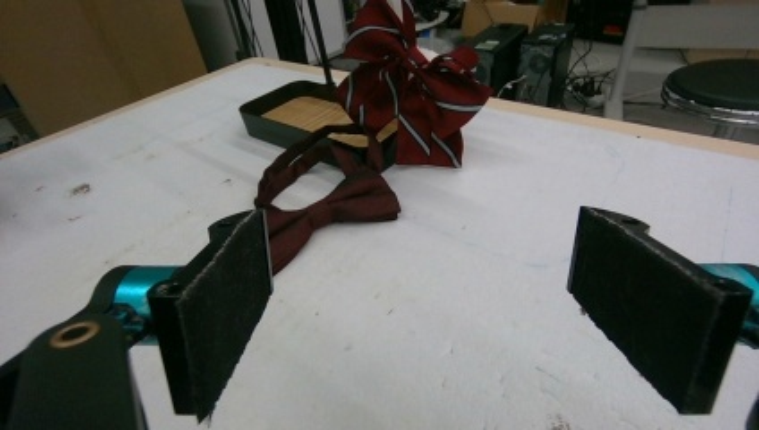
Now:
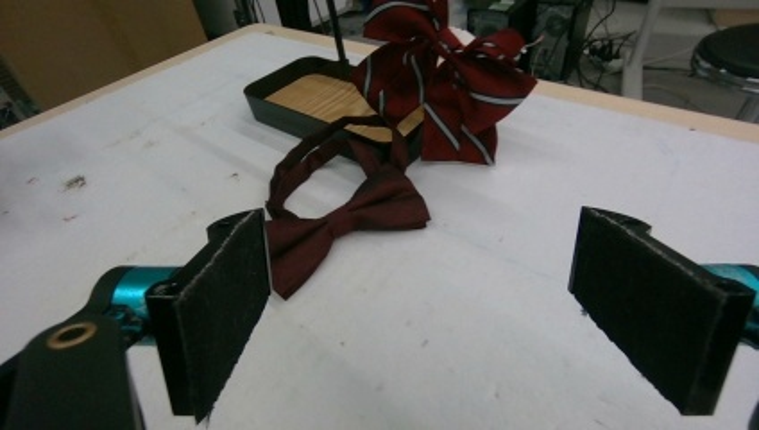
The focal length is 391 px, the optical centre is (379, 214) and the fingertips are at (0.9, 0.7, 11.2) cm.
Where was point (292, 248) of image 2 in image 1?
[275, 234]
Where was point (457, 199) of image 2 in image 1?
[426, 196]
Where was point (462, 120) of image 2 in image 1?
[431, 128]
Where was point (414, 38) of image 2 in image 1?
[387, 56]
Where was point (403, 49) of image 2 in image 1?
[378, 67]
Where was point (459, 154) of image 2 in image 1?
[429, 159]
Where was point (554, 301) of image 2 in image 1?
[509, 276]
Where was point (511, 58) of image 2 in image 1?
[469, 71]
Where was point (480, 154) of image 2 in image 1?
[448, 158]
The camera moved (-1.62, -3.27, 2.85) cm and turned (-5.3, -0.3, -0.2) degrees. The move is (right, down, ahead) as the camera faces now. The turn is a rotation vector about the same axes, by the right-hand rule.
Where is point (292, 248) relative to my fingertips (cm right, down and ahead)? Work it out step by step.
Match in image 1: (275, 234)
Lens distortion: small
Corrected for the turn = (275, 234) rotated by (5.3, 0.3, 0.2) degrees = (277, 197)
Parallax in y = 197 - 248 = -51 px
Pixels from centre = 197 - 214 = -17 px
Depth = (focal length · move down - pixels from centre · move ahead) / parallax = (391 · (-3.27) - (-17) · 2.85) / (-51) = (-1278.57 - (-48.45)) / (-51) = -1230.12 / (-51) = 24.1 cm
Right of the camera = (x - centre x) · depth / focal length = (292 - 379) · 24.1 / 391 = -5.4 cm
Down from the camera = (y - centre y) · depth / focal length = (248 - 214) · 24.1 / 391 = 2.1 cm
From the fingertips = (right, down, depth) - fingertips = (-5.4, 2.1, 24.1) - (0.9, 0.7, 11.2) = (-6.3, 1.4, 12.9) cm
Between the fingers? no
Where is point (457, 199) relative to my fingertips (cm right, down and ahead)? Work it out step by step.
Match in image 1: (426, 196)
Lens distortion: small
Corrected for the turn = (426, 196) rotated by (5.3, 0.3, 0.2) degrees = (429, 160)
Parallax in y = 160 - 199 = -39 px
Pixels from centre = 160 - 214 = -54 px
Depth = (focal length · move down - pixels from centre · move ahead) / parallax = (391 · (-3.27) - (-54) · 2.85) / (-39) = (-1278.57 - (-153.9)) / (-39) = -1124.67 / (-39) = 28.8 cm
Right of the camera = (x - centre x) · depth / focal length = (457 - 379) · 28.8 / 391 = 5.7 cm
Down from the camera = (y - centre y) · depth / focal length = (199 - 214) · 28.8 / 391 = -1.1 cm
From the fingertips = (right, down, depth) - fingertips = (5.7, -1.1, 28.8) - (0.9, 0.7, 11.2) = (4.8, -1.8, 17.6) cm
Between the fingers? no
